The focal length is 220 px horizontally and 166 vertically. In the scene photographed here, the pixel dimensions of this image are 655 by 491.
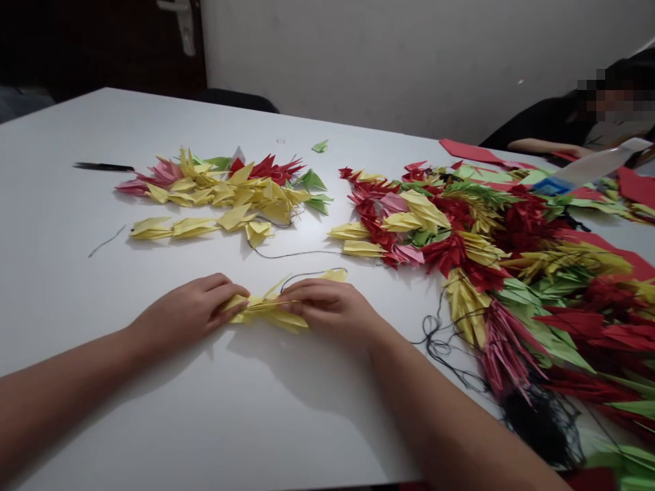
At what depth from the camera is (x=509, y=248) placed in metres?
0.498

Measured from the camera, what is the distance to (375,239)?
0.391 meters

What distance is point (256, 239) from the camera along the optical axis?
31.9 cm

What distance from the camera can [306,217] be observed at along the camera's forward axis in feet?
1.332

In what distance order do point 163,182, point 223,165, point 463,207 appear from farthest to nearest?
point 463,207, point 223,165, point 163,182

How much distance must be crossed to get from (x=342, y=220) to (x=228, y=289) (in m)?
0.288

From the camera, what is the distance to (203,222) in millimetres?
305

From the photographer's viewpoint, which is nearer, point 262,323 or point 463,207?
point 262,323

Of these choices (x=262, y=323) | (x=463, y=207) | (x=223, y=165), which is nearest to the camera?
(x=262, y=323)

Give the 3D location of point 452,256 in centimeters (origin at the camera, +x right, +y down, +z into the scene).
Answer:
(18.8, 2.3, 38.7)

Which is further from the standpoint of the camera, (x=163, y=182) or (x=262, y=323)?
(x=163, y=182)

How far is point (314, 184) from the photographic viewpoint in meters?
0.477

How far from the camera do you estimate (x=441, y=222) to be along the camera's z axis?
0.431 metres

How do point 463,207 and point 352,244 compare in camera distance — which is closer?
point 352,244

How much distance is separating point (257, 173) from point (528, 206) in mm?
516

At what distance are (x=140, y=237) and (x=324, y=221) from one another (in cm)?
30.3

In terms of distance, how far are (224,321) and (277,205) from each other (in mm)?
283

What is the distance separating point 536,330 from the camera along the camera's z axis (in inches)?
13.19

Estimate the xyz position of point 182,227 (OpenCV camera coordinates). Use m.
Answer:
(-0.221, -0.037, 0.293)

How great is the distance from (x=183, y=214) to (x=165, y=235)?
76 millimetres

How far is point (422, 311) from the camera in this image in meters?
0.337

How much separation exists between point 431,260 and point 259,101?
1134 mm

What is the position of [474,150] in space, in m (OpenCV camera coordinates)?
(0.633, -0.562, 1.131)
